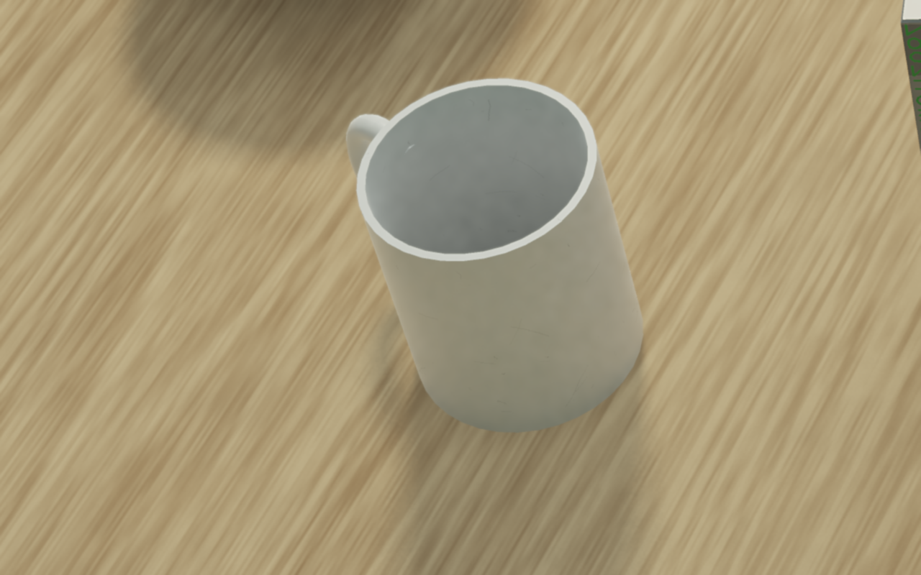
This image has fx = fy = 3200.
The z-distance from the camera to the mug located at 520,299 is 108.9 cm.
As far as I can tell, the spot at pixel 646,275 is 117.7 cm from the camera.
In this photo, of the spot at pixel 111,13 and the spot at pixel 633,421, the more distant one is the spot at pixel 111,13.
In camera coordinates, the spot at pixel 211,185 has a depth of 125.5 cm.
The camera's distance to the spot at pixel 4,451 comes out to 118.8 cm.
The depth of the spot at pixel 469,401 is 113.6 cm.
